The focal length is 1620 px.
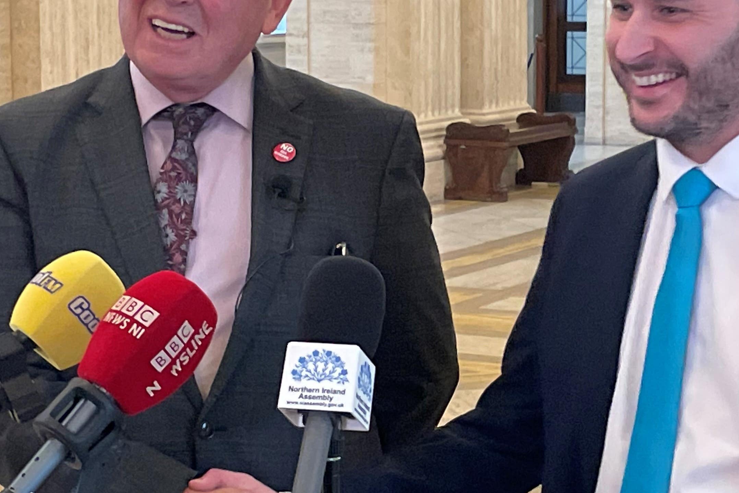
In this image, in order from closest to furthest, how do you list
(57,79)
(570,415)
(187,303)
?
(187,303)
(570,415)
(57,79)

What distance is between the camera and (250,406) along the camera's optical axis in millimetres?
2213

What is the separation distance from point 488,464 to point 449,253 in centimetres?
855

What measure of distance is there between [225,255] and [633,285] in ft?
1.93

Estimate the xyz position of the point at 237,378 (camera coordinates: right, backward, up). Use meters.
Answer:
(-0.18, -2.20, -0.18)

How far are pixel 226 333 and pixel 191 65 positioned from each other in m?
0.37

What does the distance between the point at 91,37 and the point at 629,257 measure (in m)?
7.95

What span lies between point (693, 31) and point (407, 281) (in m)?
0.66

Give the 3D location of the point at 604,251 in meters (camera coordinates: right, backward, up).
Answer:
(0.30, -2.07, -0.01)

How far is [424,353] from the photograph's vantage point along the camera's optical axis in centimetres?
235

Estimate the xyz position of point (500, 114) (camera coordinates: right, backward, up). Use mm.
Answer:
(1167, -14424, 1175)

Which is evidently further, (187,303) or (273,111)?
(273,111)

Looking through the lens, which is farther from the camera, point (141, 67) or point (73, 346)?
point (141, 67)

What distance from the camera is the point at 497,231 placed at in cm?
1174

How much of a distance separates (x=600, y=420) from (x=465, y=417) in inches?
11.4

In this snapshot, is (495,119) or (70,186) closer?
(70,186)

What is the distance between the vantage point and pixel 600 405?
6.61ft

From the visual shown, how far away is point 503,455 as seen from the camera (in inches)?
87.2

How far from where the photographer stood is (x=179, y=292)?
66.3 inches

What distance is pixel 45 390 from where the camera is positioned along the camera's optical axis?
6.71 ft

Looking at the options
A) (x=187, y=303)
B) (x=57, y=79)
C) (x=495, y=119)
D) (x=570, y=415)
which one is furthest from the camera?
(x=495, y=119)

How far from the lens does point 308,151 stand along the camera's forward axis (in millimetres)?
2325

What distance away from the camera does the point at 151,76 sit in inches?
88.9
